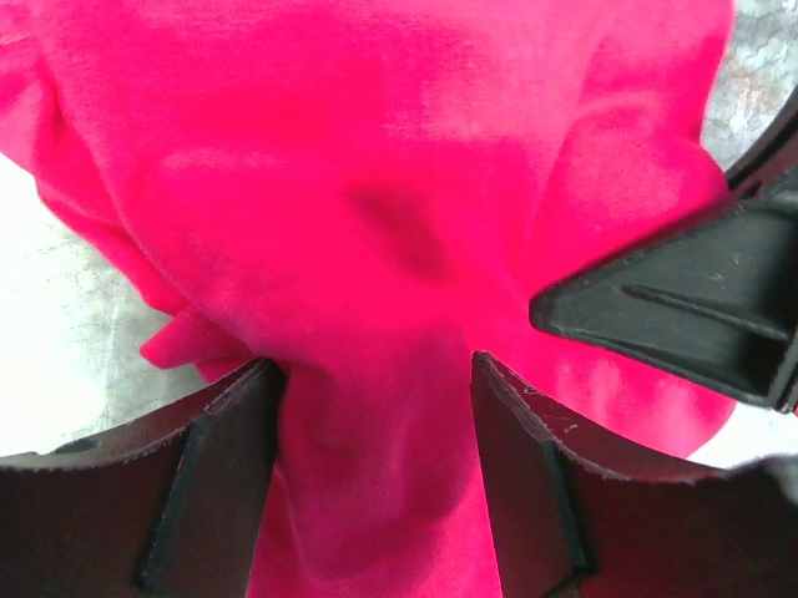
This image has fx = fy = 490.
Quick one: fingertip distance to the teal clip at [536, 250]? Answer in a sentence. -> This image doesn't seem to have a teal clip in it.
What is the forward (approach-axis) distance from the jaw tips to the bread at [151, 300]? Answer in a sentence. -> I can't spot any bread.
